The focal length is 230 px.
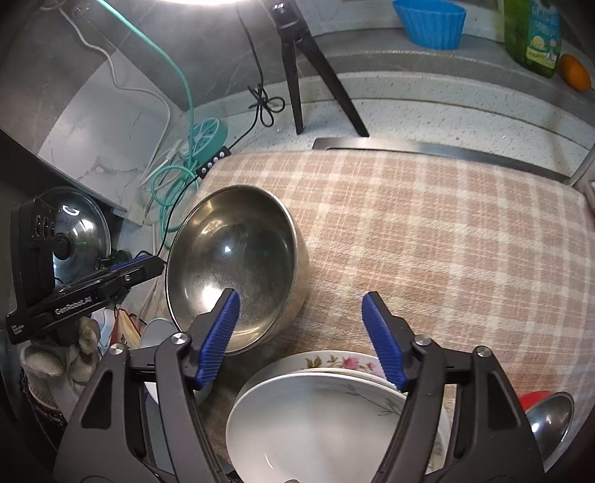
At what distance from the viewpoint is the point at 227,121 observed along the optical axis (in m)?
0.448

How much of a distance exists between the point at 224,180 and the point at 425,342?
1.045 ft

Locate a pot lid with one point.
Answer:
(77, 226)

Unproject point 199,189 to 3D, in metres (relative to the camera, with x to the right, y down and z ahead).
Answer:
(-0.153, -0.070, 0.325)

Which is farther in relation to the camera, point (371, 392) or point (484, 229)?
point (484, 229)

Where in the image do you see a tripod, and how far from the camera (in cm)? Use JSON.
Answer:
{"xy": [290, 64], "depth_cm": 22.2}

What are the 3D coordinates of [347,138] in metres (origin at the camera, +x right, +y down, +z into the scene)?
(0.069, -0.136, 0.300)

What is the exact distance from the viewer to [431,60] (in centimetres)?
20.9

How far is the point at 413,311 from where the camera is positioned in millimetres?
169

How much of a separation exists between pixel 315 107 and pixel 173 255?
1.058 feet

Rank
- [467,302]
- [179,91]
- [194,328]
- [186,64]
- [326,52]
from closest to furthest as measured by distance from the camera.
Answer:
1. [194,328]
2. [467,302]
3. [326,52]
4. [186,64]
5. [179,91]

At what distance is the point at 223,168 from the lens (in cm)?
33.2

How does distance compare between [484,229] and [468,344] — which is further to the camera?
[484,229]

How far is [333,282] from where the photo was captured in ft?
0.674

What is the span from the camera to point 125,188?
1.322 feet

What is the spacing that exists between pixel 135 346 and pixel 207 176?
31.8cm

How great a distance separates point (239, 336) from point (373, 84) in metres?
0.372

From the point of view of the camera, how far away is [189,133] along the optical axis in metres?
0.510

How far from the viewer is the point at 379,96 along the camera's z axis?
302 millimetres
